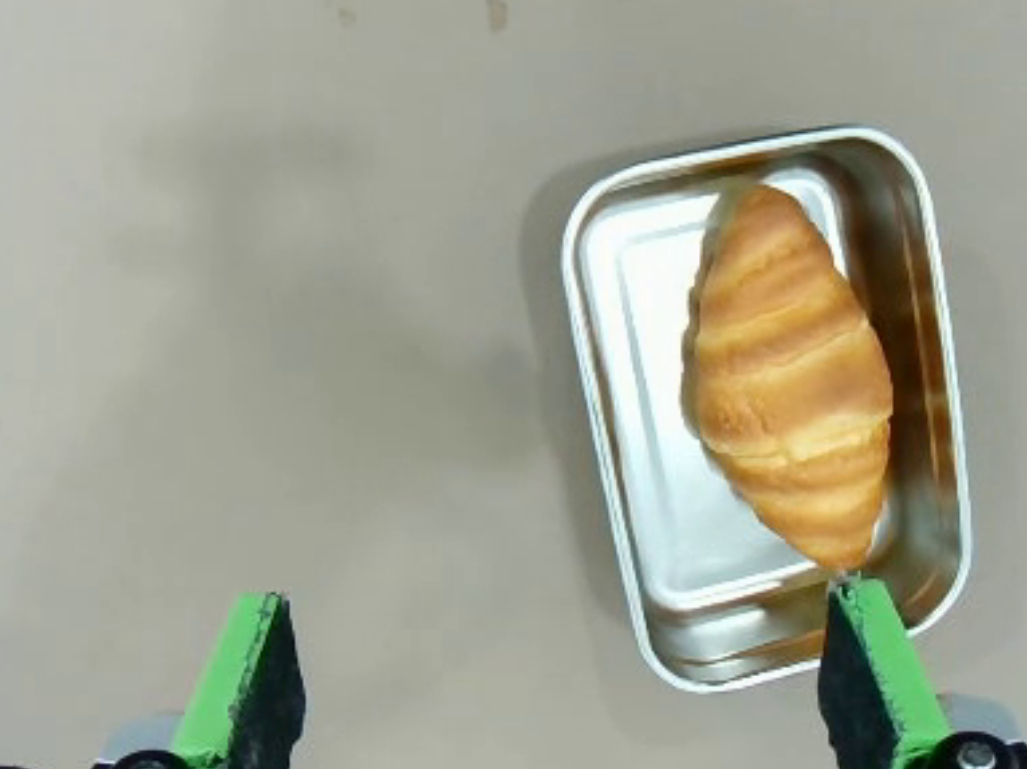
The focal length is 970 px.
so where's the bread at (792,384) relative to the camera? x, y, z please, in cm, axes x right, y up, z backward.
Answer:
(8.9, -1.4, -32.0)
